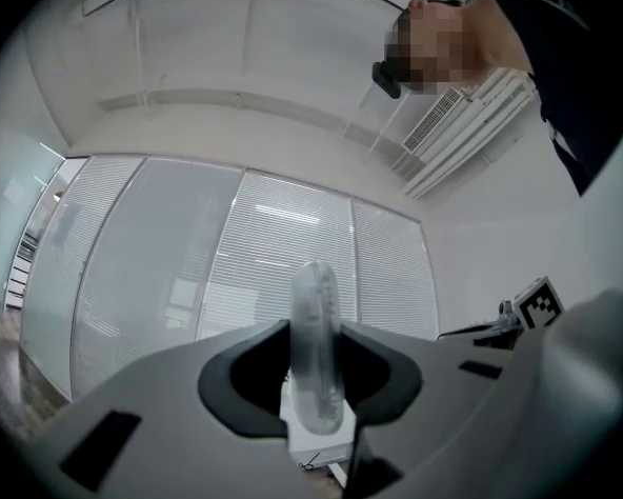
### How far away from the viewer does the spot at [433, 204] sit?
[a] 0.43 m
[b] 1.83 m
[c] 0.89 m
[d] 3.77 m
[b] 1.83 m

### What is the depth value of the spot at [174, 235]?
[a] 0.86 m
[b] 0.48 m
[a] 0.86 m

### How far from the camera would you say the spot at [223, 172] is?
[a] 1.63 m
[b] 1.16 m
[b] 1.16 m

### From the camera's point of view, is the spot at [346, 256] or the spot at [400, 187] farther away?
[a] the spot at [346, 256]
[b] the spot at [400, 187]
[b] the spot at [400, 187]

### I'd like the distance from the camera to the spot at [281, 179].
[a] 2.75 m
[b] 1.34 m
[b] 1.34 m

### Camera distance of the spot at [230, 202]?
[a] 0.64 m
[b] 1.09 m
[c] 3.10 m
[d] 1.84 m
[b] 1.09 m

### How far apart are the spot at [281, 179] and the spot at [433, 204] in real space, point to point?
[a] 3.84 m
[b] 1.99 m
[b] 1.99 m

